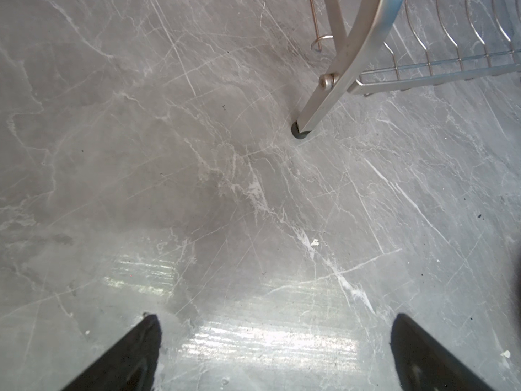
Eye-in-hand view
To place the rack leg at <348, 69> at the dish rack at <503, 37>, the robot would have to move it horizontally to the right in the image.
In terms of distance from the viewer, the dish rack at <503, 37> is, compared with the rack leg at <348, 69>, farther.
